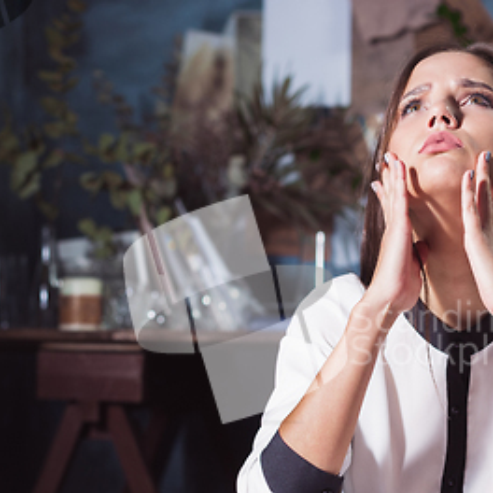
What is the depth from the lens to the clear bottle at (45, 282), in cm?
204.1
